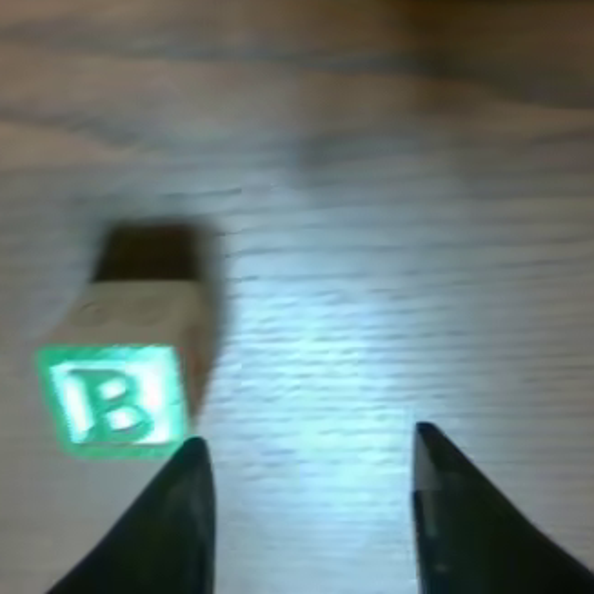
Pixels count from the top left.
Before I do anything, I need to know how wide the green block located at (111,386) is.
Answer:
About 3.0 cm
